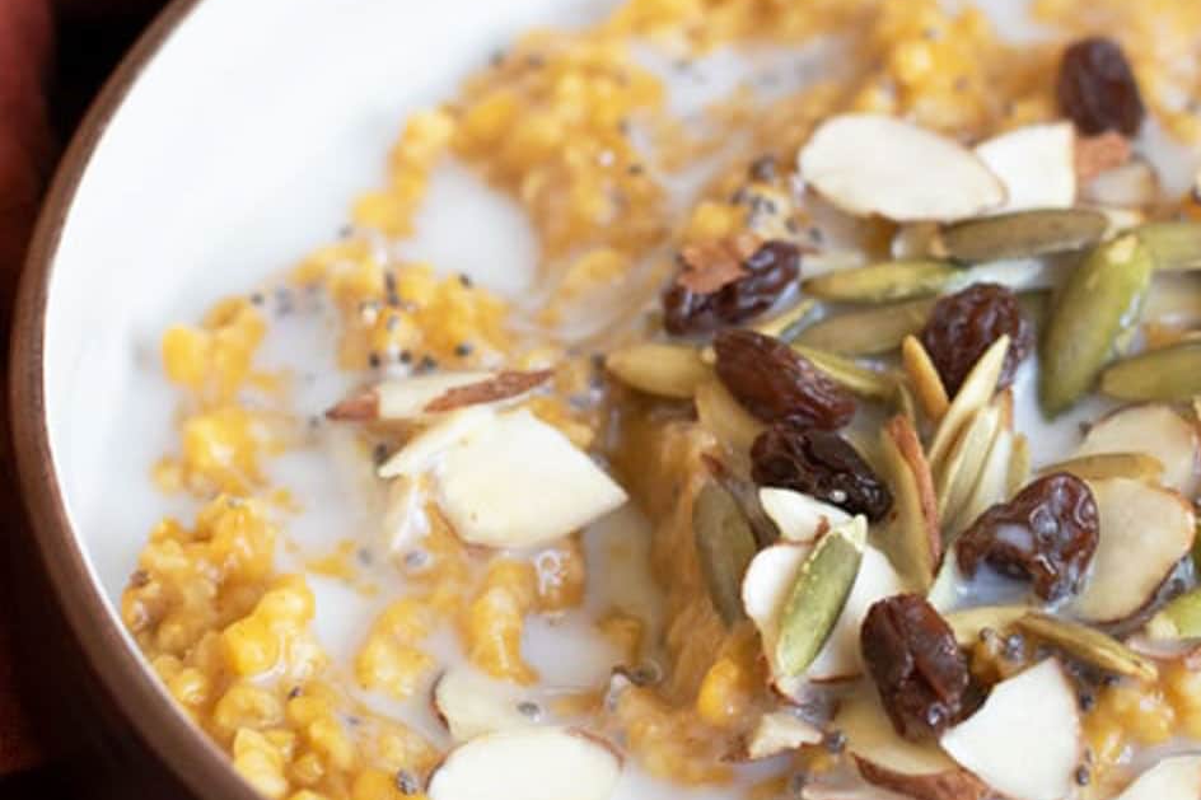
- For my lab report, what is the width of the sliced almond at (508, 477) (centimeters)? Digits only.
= 1.1
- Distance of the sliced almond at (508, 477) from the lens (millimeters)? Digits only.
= 318
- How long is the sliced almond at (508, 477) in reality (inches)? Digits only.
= 0.7
